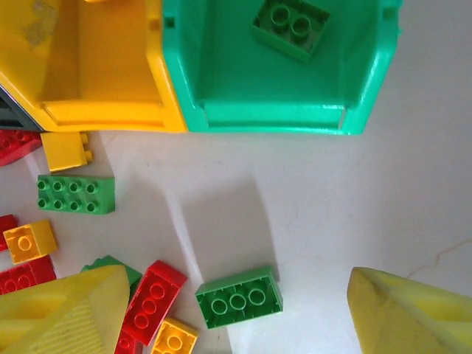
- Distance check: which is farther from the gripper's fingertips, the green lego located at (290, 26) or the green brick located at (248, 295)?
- The green lego.
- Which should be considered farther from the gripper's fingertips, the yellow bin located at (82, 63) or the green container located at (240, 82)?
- The yellow bin.
